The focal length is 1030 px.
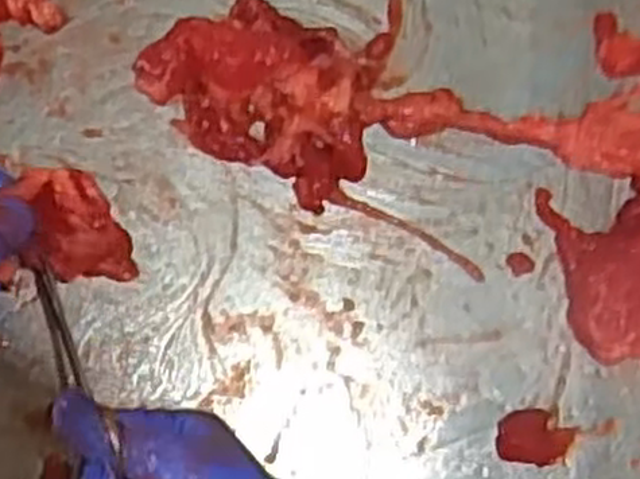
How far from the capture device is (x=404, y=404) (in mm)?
523

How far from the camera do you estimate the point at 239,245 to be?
51.9cm

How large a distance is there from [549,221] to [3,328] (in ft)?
0.930

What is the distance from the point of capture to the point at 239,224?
1.710 feet

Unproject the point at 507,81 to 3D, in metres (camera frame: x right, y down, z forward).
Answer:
(0.097, -0.083, 0.566)

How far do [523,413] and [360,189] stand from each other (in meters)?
0.138

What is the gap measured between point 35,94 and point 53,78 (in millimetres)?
13

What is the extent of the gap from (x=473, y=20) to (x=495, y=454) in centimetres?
22.9

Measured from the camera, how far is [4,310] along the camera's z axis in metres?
0.488

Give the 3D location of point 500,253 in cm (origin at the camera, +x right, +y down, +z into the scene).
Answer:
(9.0, 0.8, 54.5)

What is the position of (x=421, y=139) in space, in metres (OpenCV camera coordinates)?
(0.051, -0.052, 0.550)

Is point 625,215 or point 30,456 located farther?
point 625,215

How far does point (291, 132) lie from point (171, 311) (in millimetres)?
109

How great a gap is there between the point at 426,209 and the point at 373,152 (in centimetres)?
4.0

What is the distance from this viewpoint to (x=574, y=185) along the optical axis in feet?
1.838

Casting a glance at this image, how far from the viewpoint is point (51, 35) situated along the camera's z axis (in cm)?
52.1

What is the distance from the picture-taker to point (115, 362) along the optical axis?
49.1cm

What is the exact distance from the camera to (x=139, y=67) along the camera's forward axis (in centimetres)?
52.3

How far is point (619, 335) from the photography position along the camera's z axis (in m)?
0.532
